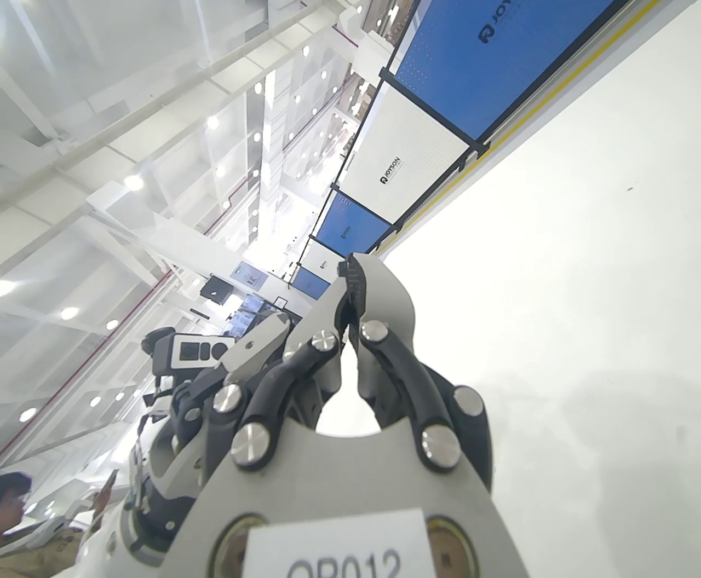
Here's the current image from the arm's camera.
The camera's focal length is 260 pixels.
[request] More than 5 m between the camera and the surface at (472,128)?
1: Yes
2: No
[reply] 2
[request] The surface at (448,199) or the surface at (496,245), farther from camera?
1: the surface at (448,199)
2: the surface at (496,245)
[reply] 1
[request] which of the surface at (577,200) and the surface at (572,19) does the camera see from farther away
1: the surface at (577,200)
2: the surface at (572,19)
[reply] 2
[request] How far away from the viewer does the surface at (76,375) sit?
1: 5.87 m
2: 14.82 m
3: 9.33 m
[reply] 1
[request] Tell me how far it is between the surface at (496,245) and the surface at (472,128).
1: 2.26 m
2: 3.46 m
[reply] 1
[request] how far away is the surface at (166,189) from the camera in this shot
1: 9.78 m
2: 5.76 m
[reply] 2
